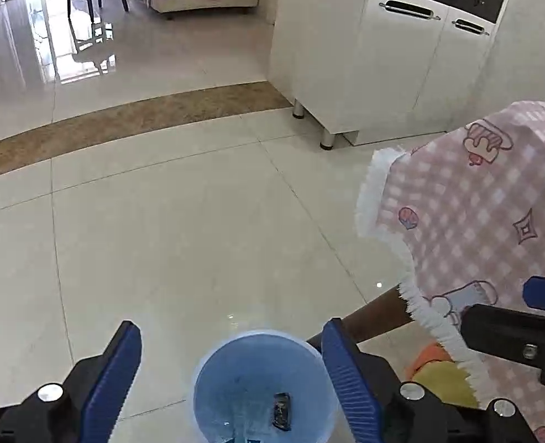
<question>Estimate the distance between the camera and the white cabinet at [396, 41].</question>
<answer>40.7 in</answer>
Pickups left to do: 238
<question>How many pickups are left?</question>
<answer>238 pickups</answer>
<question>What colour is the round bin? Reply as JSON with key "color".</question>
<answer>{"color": "light blue"}</answer>
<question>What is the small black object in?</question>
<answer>The round bin</answer>
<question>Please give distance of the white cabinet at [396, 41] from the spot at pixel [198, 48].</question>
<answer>49.8 in</answer>
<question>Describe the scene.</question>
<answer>A gripper is held over a shiny tiled floor, with a round open bin between its fingers. A patterned cloth with a fringed edge hangs on the right, and a cabinet on short legs stands behind. A darker strip crosses the floor further back.</answer>
